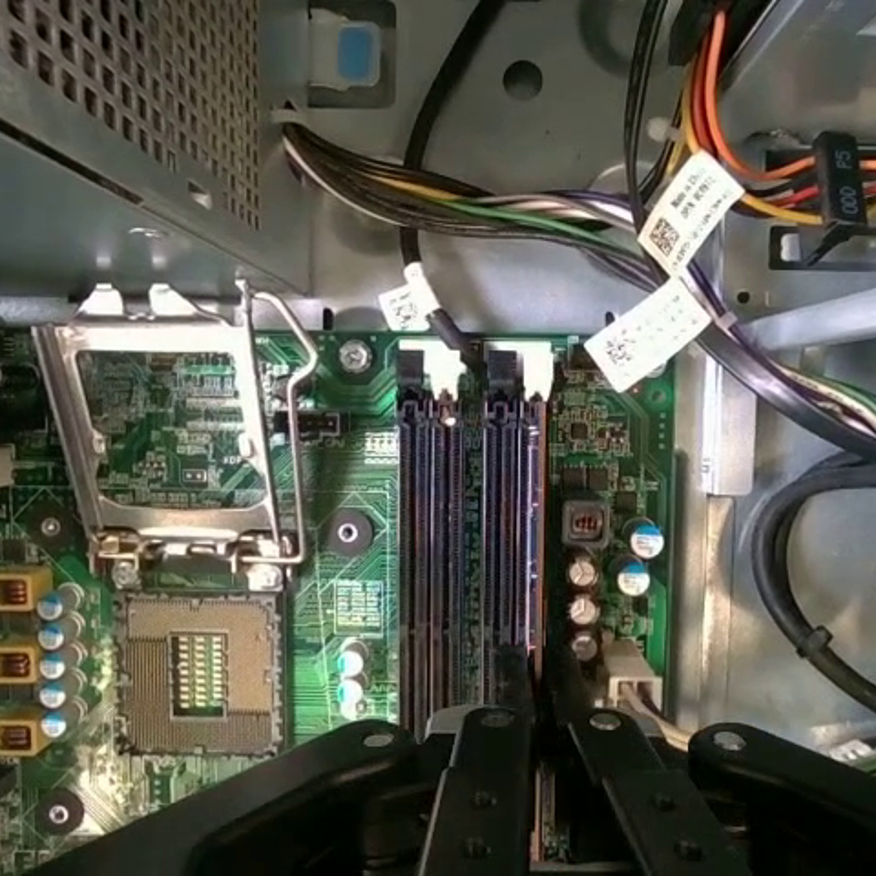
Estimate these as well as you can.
Operator: Camera-to-ram located at (539, 550) range in cm?
Robot: 16.6 cm
Operator: How far should the jaws open to grab the open CPU socket located at (194, 677) in cm?
Robot: 4.1 cm
